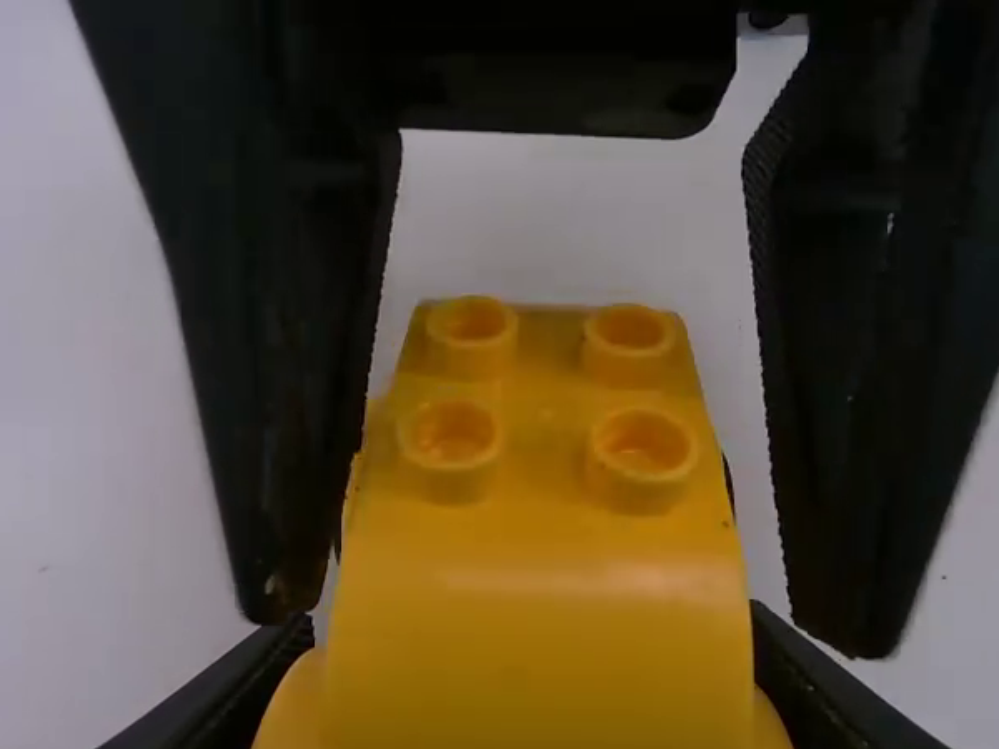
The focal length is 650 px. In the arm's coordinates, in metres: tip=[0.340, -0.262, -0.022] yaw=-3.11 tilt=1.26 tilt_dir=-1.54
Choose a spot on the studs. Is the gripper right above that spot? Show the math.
Studs: at (641, 445)
Going straight down, the gripper lands at: (518, 641)
Offset right in the image ≈ 0.011 m
Offset up in the image ≈ -0.004 m
Image right, in the arm's axes = (cos(yaw), sin(yaw)) = (cos(-3.11), sin(-3.11)) = (-1.000, -0.032)
Image up, in the arm's axes = (-sin(yaw), cos(yaw)) = (0.032, -1.000)
Move = offset right · image right + offset up · image up = 0.011 · (-1.000, -0.032) + (-0.004) · (0.032, -1.000) = (-0.011, 0.004) m
Goal = tip + move = (0.340, -0.262) + (-0.011, 0.004) = (0.329, -0.258) m
Distance to move = √((-0.011)² + 0.004²) = 0.012 m
Lined up (within 0.02 m)? 0.012 < 0.02, so yes
